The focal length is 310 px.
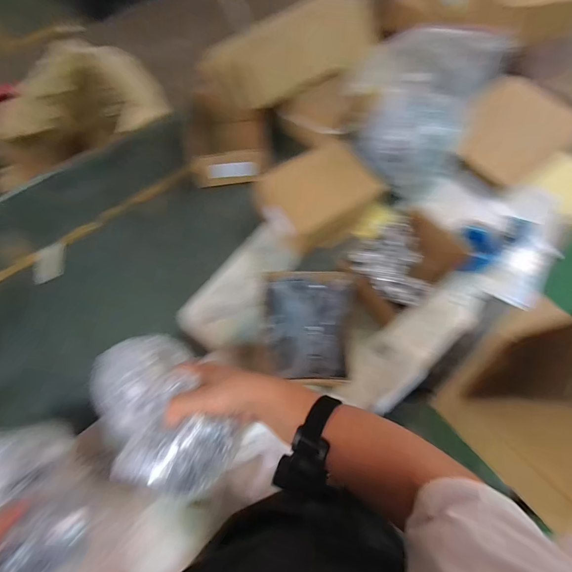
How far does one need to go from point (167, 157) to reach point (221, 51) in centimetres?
24.8

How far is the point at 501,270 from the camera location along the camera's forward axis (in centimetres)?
60.7

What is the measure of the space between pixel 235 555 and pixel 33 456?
0.968ft

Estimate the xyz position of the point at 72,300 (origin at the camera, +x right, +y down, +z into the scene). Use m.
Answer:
(-0.452, 0.030, 0.657)

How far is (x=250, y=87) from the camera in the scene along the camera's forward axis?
622 mm

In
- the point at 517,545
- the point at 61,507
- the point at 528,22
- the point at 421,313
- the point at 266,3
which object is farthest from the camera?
the point at 266,3

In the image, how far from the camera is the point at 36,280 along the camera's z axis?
0.611m

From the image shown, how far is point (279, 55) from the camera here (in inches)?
24.09

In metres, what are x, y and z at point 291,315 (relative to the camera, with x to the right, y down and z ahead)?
(0.010, 0.049, 0.519)

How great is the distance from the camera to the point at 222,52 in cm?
56.4

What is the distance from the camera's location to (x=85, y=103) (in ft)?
3.789

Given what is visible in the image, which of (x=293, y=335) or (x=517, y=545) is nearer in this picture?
(x=517, y=545)

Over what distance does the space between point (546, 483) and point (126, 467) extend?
2.880 ft

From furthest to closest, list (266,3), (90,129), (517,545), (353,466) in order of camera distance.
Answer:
(266,3), (90,129), (353,466), (517,545)

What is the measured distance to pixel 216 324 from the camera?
0.597 meters

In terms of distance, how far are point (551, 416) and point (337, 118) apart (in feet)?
2.701

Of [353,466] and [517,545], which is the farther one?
[353,466]

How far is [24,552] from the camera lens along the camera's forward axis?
1.109ft

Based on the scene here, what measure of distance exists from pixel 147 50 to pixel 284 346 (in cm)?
156.9

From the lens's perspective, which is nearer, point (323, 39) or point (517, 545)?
point (517, 545)

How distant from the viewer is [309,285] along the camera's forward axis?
529 mm

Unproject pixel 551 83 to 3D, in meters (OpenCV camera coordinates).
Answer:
(0.722, -0.552, 0.843)

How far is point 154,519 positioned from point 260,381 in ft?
1.085
